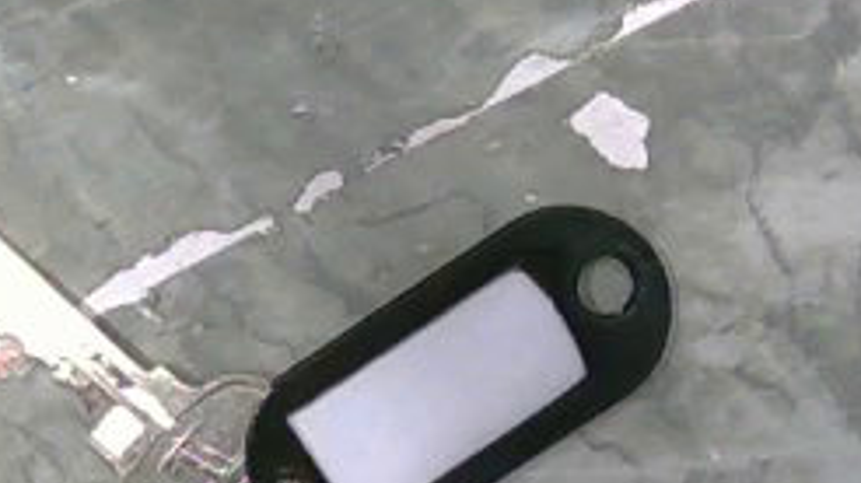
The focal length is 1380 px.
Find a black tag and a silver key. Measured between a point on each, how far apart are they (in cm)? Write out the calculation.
Black tag: at (456, 393), depth ≈ 14.7 cm
Silver key: at (43, 316), depth ≈ 15.0 cm
Offset across the image ≈ 4.5 cm
Depth offset = 15.0 − 14.7 = 0.3 cm
Total distance = √(offset across the image² + depth offset²) = √(4.5² + 0.3²) = 4.5 cm
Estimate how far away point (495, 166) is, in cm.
14.5
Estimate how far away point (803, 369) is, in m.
0.146
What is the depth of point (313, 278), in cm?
14.8
